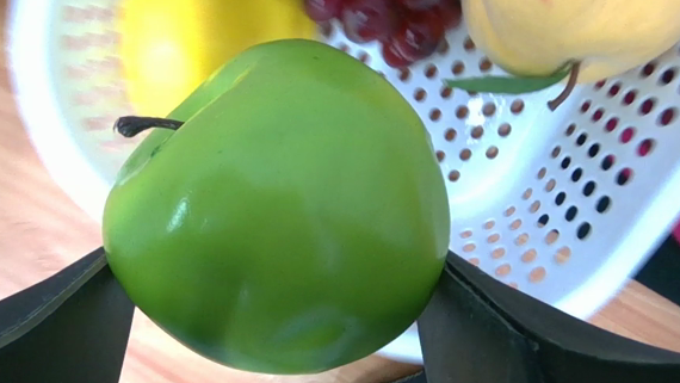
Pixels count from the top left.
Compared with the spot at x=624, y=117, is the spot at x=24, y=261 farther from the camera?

yes

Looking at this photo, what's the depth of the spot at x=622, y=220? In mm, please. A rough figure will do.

The spot at x=622, y=220 appears at a camera distance of 186 mm.

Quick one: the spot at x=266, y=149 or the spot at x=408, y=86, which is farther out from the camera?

Of the spot at x=408, y=86 and the spot at x=266, y=149, the more distant from the viewpoint is the spot at x=408, y=86.

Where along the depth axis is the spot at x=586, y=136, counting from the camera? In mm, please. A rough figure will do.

The distance between the lens and the spot at x=586, y=136 is 226 mm.

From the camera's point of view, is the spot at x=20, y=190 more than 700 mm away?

no

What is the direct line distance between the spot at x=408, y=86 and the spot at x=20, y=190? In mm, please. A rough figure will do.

The spot at x=408, y=86 and the spot at x=20, y=190 sit about 250 mm from each other.

